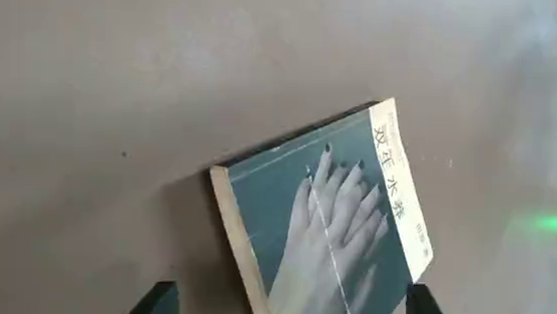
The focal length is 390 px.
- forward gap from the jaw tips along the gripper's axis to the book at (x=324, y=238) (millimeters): 100
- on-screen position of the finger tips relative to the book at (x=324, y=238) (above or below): below
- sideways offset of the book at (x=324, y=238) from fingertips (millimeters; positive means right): 12
